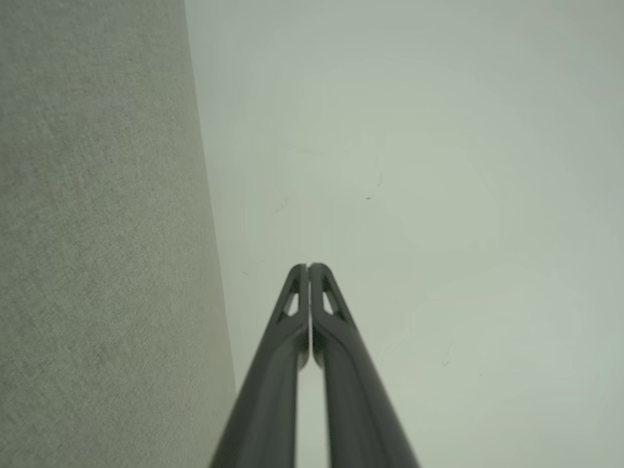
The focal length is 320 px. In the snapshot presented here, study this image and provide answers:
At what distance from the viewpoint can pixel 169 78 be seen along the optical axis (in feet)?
0.807

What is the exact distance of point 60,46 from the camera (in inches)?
5.35

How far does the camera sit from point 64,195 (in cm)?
14.3

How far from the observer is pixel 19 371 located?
0.127m

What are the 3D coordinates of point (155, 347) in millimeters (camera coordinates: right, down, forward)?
(-116, 84, 233)

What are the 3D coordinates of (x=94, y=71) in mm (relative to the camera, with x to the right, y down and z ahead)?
(-116, -86, 160)

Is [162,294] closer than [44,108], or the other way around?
[44,108]

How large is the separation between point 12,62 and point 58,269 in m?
0.089

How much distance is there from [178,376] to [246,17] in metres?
0.472

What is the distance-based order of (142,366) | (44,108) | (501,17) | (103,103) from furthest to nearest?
1. (501,17)
2. (142,366)
3. (103,103)
4. (44,108)

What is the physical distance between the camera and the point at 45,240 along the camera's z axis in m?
0.135

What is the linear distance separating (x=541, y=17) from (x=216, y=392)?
2.194ft

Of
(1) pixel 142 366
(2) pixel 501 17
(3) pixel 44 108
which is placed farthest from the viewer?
(2) pixel 501 17

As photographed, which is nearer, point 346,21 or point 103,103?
point 103,103

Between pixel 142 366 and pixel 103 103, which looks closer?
pixel 103 103

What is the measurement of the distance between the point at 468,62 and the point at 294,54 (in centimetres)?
25.2

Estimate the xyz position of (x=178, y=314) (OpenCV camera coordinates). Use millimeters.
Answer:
(-114, 69, 270)

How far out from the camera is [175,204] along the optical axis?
0.850ft

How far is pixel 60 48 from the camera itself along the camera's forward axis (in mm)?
136

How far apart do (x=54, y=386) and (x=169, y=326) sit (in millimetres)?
110

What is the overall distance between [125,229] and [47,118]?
0.247ft

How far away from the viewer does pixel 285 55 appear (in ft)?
1.536

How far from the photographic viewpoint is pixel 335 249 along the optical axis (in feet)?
1.895
